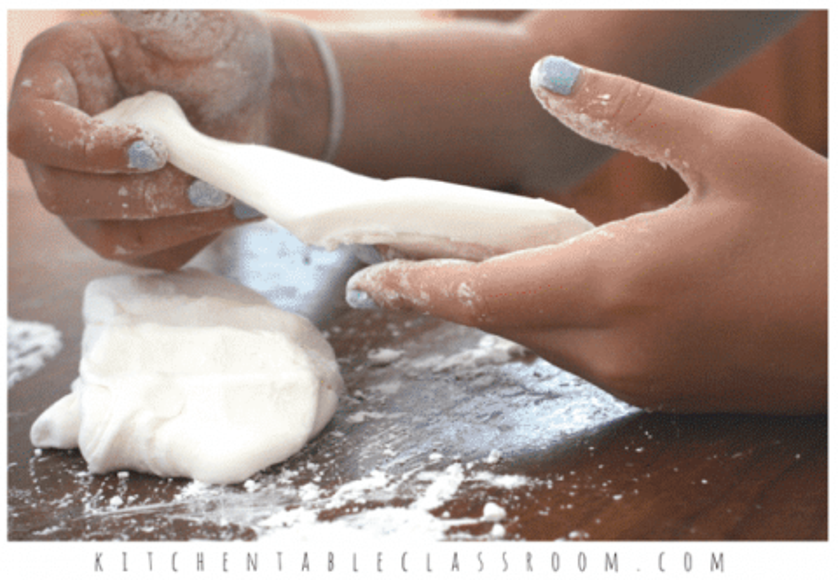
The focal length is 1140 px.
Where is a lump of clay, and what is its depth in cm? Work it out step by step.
Location: (351, 196)
Opposite edges: (96, 116), (592, 227)
Size in the image = sqrt((592 - 96)^2 + (227 - 116)^2) = 508 px
True size ≈ 16.0 cm
Depth = focal length * true size / size in the image = 1140 * 16.0 / 508 = 35.9 cm
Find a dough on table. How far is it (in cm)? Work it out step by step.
Location: (192, 381)
Opposite edges: (32, 427), (339, 374)
Size in the image = sqrt((339 - 32)^2 + (427 - 374)^2) = 312 px
True size ≈ 9.7 cm
Depth = focal length * true size / size in the image = 1140 * 9.7 / 312 = 35.4 cm
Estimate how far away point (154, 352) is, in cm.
36.8
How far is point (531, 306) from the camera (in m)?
0.328
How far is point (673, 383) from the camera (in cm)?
33.2
